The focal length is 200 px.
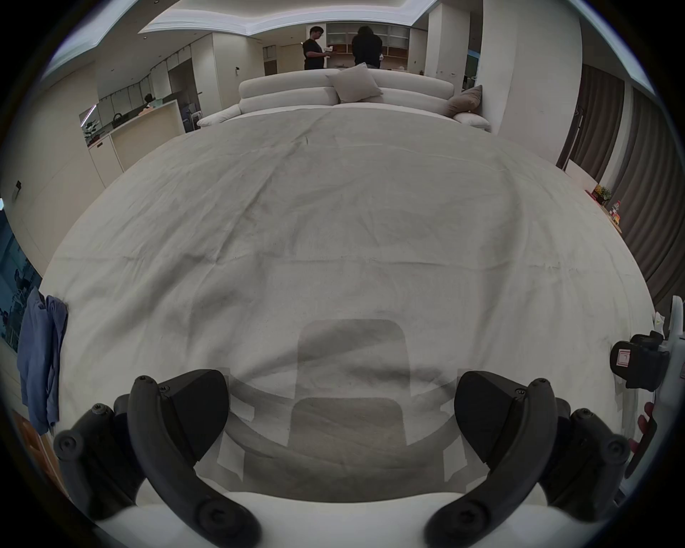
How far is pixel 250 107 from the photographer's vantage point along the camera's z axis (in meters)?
1.591

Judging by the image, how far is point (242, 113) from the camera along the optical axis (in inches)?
64.37

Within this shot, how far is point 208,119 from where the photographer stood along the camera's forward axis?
51.21 inches

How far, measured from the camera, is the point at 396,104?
1.476 meters

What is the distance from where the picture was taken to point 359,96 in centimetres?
144.6

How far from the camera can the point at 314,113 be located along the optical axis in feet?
1.469

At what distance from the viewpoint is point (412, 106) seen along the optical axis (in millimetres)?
1456

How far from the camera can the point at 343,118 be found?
1.264 ft
